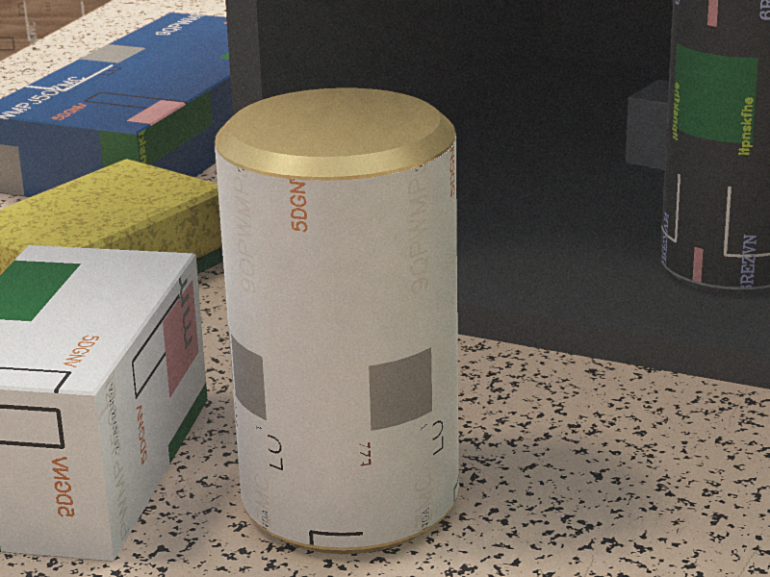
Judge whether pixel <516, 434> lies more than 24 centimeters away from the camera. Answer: yes
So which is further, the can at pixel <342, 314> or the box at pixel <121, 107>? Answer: box
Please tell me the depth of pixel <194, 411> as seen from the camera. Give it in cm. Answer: 53.9
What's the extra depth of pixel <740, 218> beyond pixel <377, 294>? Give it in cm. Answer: 14.3
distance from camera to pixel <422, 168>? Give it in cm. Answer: 42.4
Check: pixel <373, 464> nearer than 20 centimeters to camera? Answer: no
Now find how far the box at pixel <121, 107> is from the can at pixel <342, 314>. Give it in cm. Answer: 32.8
